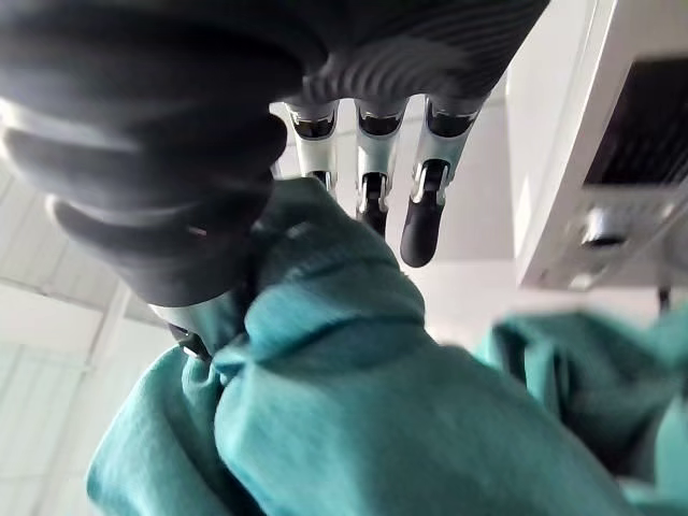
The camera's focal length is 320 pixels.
In this photo, of the cloth at 376,398 and the point at 376,215, the one closer to the camera is the cloth at 376,398.
The depth at the point at 192,475 is 7.4 cm.
Measured from the camera, the point at 679,134 is 22.7 cm away.
The point at 371,188 sits 15.6 cm from the camera.
The point at 219,251 has a depth from the camera of 6.7 cm.
Measured from the camera, the point at 339,421 is 5.8 cm away.
The point at 345,381 is at a depth of 6.1 cm.
